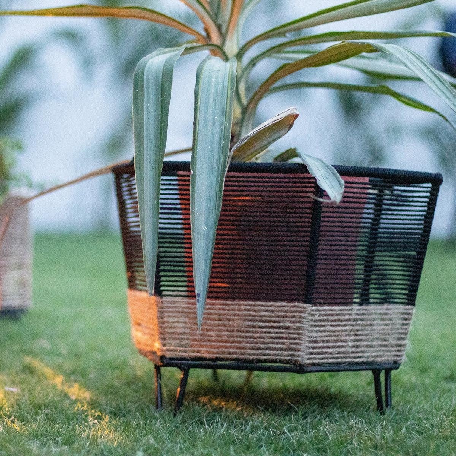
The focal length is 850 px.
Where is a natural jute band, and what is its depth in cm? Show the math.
Pixel: (271, 330)
Edges: (132, 323), (405, 335)
Size in pixels = √((405 − 132)² + (335 − 323)²) = 273 px
Physical size ≈ 38.6 cm
Depth = focal length × physical size / size in pixels = 850 × 38.6 / 273 = 120.2 cm
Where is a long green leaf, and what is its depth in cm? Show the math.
Pixel: (208, 164)
Edges: (199, 326), (217, 59)
Size in pixels = √((217 − 199)² + (326 − 59)²) = 268 px
Physical size ≈ 34.0 cm
Depth = focal length × physical size / size in pixels = 850 × 34.0 / 268 = 107.8 cm
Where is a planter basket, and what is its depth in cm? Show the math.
Pixel: (282, 271)
Edges: (130, 285), (424, 255)
Size in pixels = √((424 − 130)² + (285 − 255)²) = 296 px
Physical size ≈ 41.5 cm
Depth = focal length × physical size / size in pixels = 850 × 41.5 / 296 = 119.2 cm
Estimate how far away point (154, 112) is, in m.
1.102
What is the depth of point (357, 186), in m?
1.182
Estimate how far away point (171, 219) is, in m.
1.195
